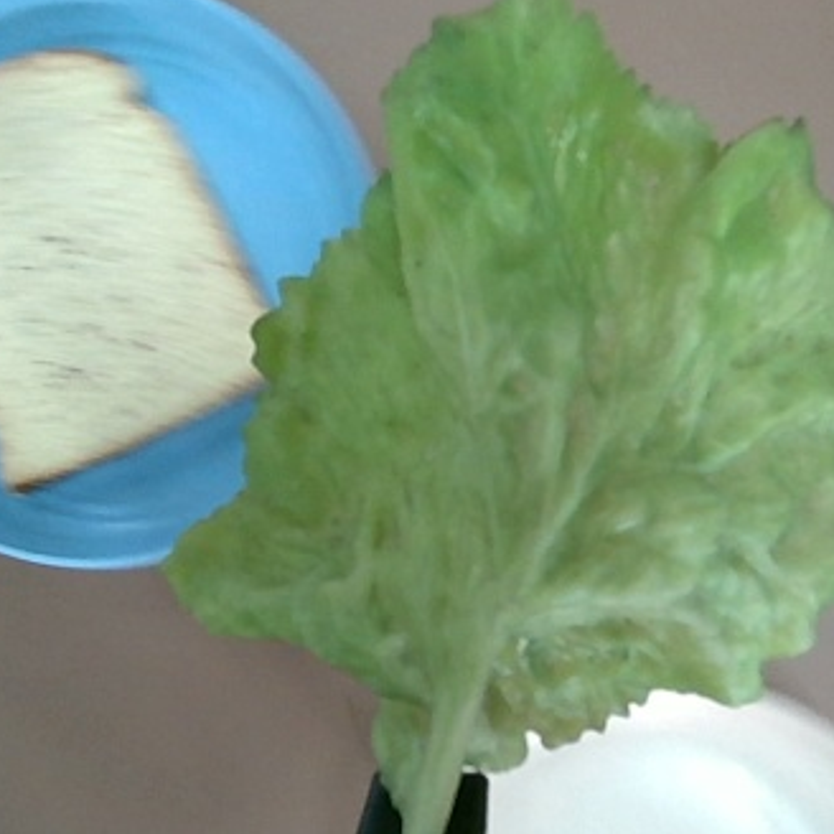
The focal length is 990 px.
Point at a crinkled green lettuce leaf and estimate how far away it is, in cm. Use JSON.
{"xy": [558, 441], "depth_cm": 14.3}
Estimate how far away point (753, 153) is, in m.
0.140
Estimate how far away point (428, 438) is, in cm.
14.7
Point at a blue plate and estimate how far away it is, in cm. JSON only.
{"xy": [270, 136], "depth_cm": 32.9}
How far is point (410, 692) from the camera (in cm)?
15.2
